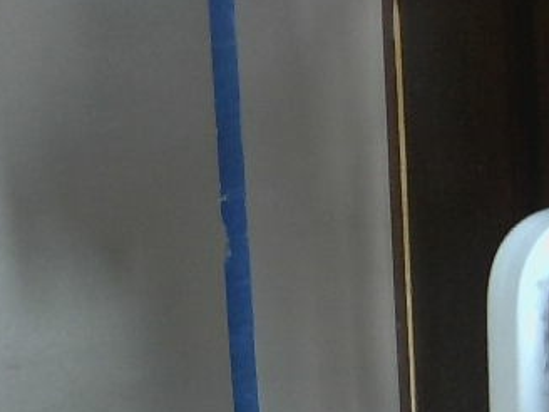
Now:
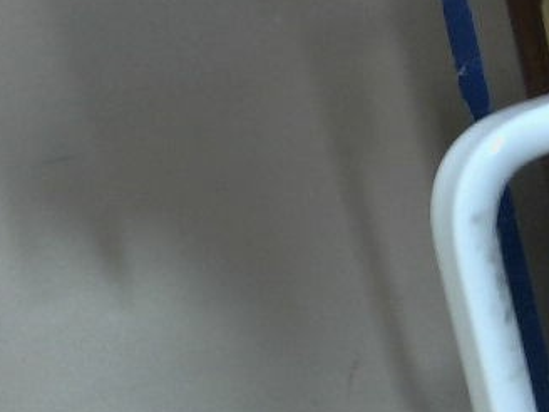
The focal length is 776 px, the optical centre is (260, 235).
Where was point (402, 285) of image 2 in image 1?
[133, 386]
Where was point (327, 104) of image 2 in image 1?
[90, 202]
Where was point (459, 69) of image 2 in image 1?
[223, 195]
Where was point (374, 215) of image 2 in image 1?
[117, 314]
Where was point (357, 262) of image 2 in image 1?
[92, 355]
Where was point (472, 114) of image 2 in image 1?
[228, 238]
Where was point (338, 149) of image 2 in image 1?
[94, 246]
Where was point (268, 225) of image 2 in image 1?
[10, 304]
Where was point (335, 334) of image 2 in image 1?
out of view
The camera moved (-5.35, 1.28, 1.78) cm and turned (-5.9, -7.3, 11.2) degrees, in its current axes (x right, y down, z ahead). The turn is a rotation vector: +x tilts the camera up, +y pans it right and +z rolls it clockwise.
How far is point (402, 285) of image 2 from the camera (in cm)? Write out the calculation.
Match in image 1: (133, 386)
Lens distortion: small
Corrected for the turn = (133, 386) rotated by (5.9, 7.3, -11.2) degrees = (257, 315)
Disparity in x = 257 − 402 = -145 px
Pixels from centre = 257 − 260 = -3 px
Depth = (focal length × move right − pixels from centre × move ahead) ÷ disparity = (776 × (-5.35) − (-3) × 1.78) ÷ (-145) = (-4151.6 − (-5.34)) ÷ (-145) = -4146.26 ÷ (-145) = 28.6 cm
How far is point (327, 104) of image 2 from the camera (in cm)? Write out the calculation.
Match in image 1: (90, 202)
Lens distortion: small
Corrected for the turn = (90, 202) rotated by (5.9, 7.3, -11.2) degrees = (179, 147)
Disparity in x = 179 − 327 = -148 px
Pixels from centre = 179 − 260 = -81 px
Depth = (focal length × move right − pixels from centre × move ahead) ÷ disparity = (776 × (-5.35) − (-81) × 1.78) ÷ (-148) = (-4151.6 − (-144.18)) ÷ (-148) = -4007.42 ÷ (-148) = 27.1 cm
